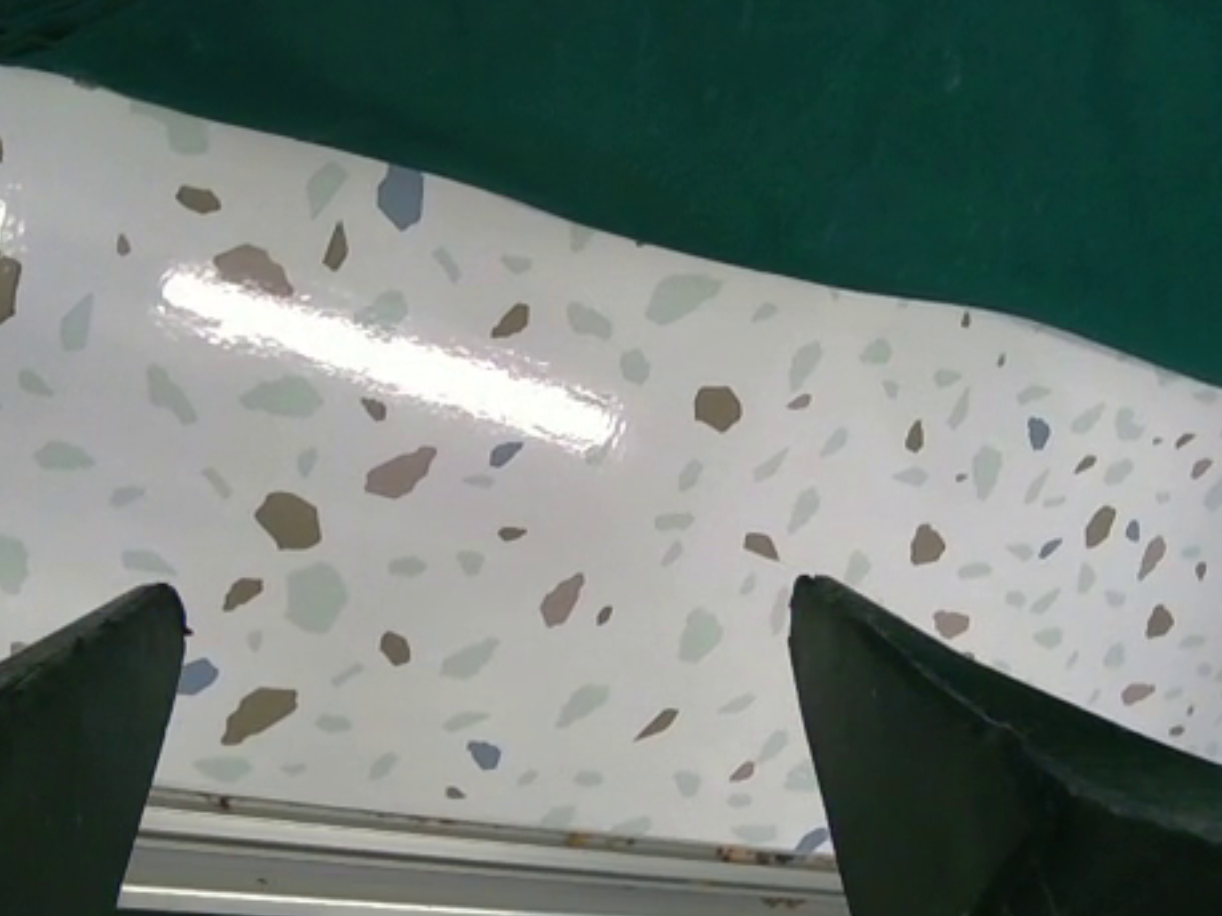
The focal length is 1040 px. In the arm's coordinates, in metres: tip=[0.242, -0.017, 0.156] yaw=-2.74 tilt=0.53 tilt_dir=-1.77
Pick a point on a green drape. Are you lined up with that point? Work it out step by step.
Green drape: at (1010, 41)
Spot straight below the gripper: (333, 304)
Gap right in the image: about 0.179 m
Gap up in the image: about 0.066 m
Image right, in the arm's axes = (cos(yaw), sin(yaw)) = (cos(-2.74), sin(-2.74)) = (-0.920, -0.391)
Image up, in the arm's axes = (-sin(yaw), cos(yaw)) = (0.391, -0.920)
Move = gap right * image right + gap up * image up = 0.179 * (-0.920, -0.391) + 0.066 * (0.391, -0.920) = (-0.139, -0.131) m
New position = tip + move = (0.242, -0.017) + (-0.139, -0.131) = (0.103, -0.148) m
Length of the move = sqrt((-0.139)^2 + (-0.131)^2) = 0.191 m
Lined up (within 0.02 m)? 0.191 >= 0.02, so no
